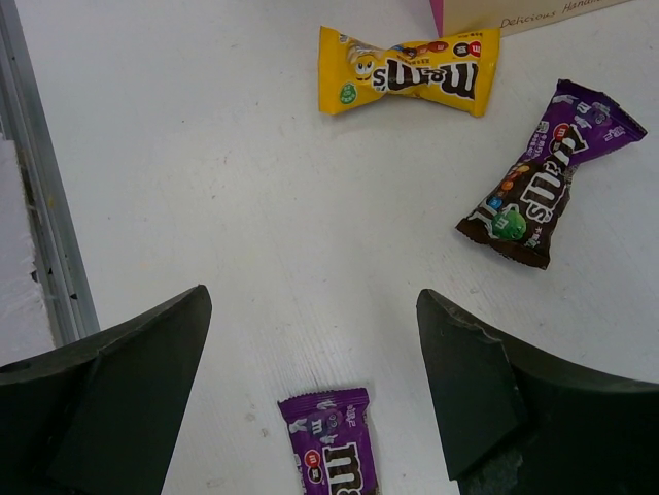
**Question:** What distance lies between the dark packet at pixel x=584, y=126 and the tips of the gripper in cm?
**Answer:** approx. 21.4 centimeters

**Question:** Tell me whether the yellow packet at pixel x=449, y=71 is left or right of the end effector.
**Answer:** right

**Question:** Work out how far the yellow packet at pixel x=449, y=71 is from the camera's viewpoint. (in cm)
**Answer:** approx. 29.2 centimeters

**Question:** What's the depth of the purple packet at pixel x=327, y=430 in this frame in cm?
**Answer:** approx. 26.3 centimeters

**Question:** How far to the side of the end effector does the purple packet at pixel x=327, y=430 lie in cm?
**Answer:** right 0.5 centimeters

